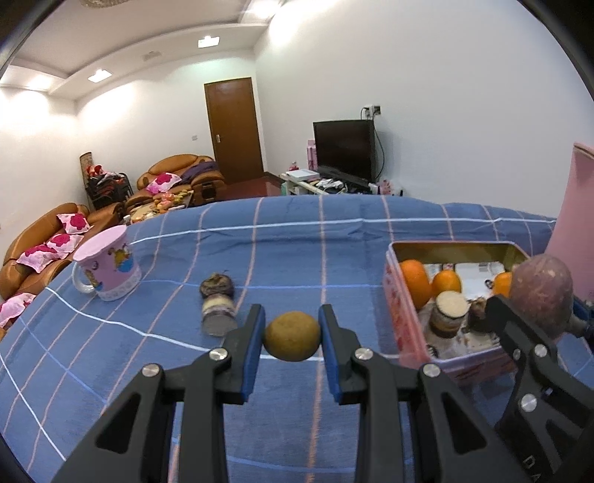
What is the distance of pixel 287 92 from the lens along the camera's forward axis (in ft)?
8.081

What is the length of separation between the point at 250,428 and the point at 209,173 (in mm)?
3404

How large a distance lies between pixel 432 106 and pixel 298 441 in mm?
1458

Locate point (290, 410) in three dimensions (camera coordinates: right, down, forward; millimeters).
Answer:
(0, 111, 134)

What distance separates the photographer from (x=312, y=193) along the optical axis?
1.860m

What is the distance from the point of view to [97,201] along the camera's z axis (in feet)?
8.908

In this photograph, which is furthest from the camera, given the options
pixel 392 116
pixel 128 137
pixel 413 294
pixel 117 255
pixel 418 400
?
pixel 128 137

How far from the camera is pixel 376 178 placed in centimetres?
153.9

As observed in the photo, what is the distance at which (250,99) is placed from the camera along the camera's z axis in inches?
139.00

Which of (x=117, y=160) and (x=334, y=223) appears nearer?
(x=334, y=223)

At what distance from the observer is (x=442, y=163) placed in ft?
3.249

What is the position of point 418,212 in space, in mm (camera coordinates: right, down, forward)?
(175, -57, 271)

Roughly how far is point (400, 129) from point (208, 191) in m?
2.631

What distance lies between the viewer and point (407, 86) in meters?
0.971

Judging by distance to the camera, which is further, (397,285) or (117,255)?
(117,255)

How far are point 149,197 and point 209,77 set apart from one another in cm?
251.3

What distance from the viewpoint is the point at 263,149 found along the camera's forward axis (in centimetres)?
407.8

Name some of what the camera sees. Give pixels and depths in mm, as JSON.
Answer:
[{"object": "small brown fruit", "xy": [292, 337], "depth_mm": 99}]
